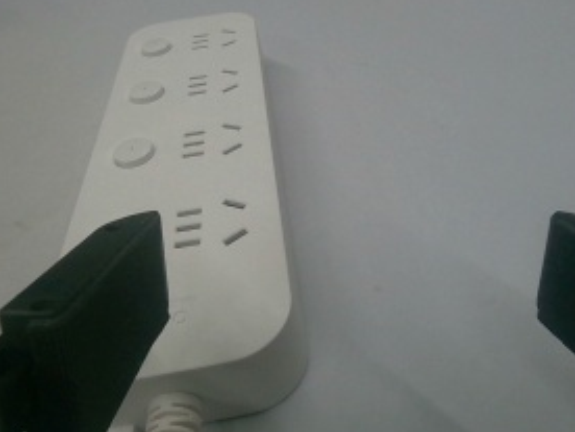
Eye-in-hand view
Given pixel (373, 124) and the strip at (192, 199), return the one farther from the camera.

Pixel (373, 124).

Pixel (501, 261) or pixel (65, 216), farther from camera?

Pixel (65, 216).

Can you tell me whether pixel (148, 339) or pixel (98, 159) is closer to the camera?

Pixel (148, 339).

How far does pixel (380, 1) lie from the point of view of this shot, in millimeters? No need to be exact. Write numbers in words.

Three hundred sixteen millimetres.

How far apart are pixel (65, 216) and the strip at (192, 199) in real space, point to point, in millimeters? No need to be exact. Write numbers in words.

Eighty millimetres.

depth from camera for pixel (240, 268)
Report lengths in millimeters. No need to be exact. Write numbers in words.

One hundred twenty-four millimetres.

